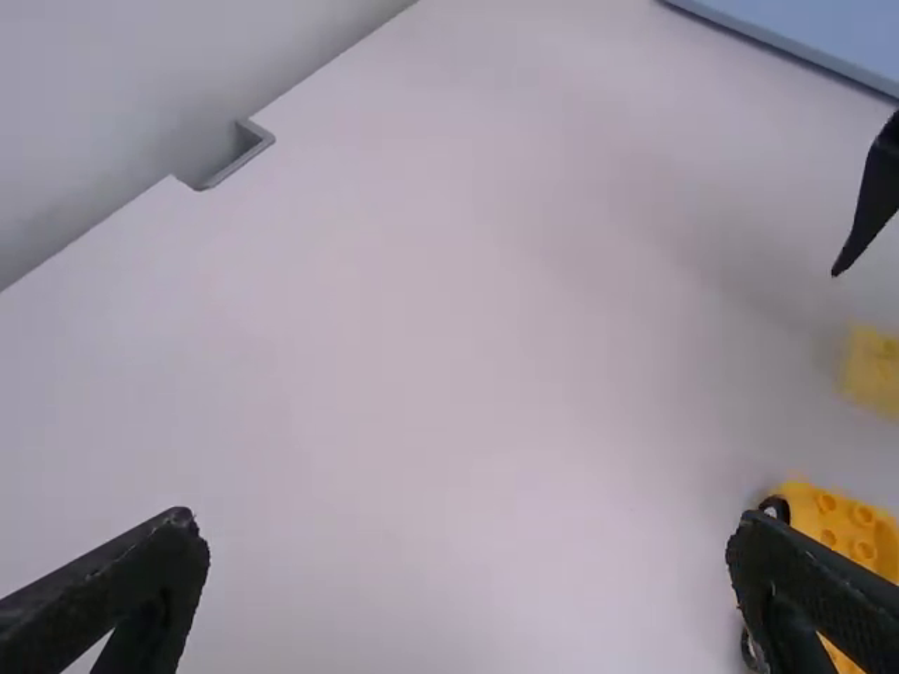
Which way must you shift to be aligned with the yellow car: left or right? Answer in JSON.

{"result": "right"}

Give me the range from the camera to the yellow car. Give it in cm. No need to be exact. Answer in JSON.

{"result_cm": 24}

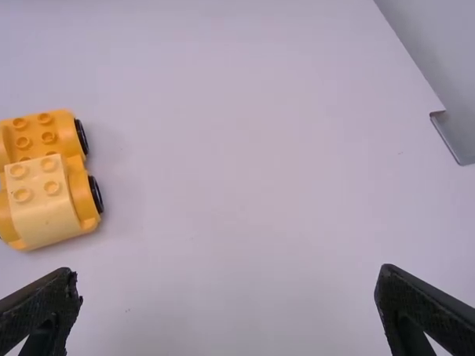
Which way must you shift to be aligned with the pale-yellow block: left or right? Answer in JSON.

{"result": "left"}

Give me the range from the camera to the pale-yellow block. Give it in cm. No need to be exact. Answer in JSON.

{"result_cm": 18}

